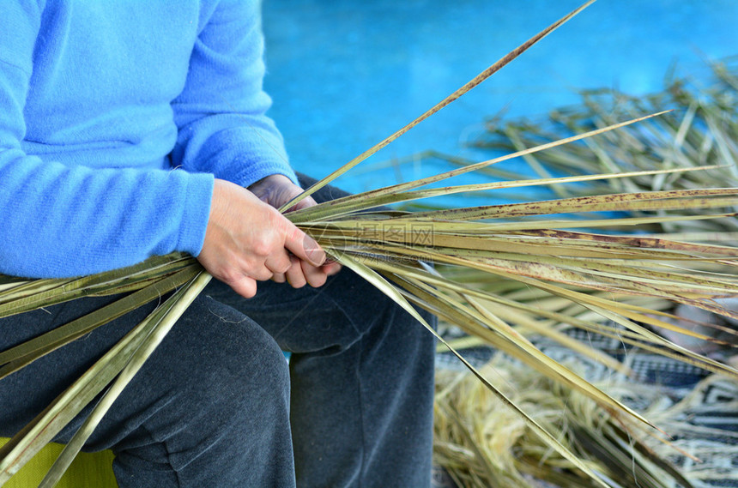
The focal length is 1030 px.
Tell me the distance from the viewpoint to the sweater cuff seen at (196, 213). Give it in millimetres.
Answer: It's roughly 1087 mm from the lens.
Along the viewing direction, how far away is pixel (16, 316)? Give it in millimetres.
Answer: About 1073 mm from the camera.
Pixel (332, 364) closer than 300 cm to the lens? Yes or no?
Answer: yes
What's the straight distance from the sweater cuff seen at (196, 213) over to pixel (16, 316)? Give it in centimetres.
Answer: I'd say 21.5 cm.
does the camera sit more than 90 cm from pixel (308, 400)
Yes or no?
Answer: yes
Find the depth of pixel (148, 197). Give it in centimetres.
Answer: 107.0 cm, roughly.
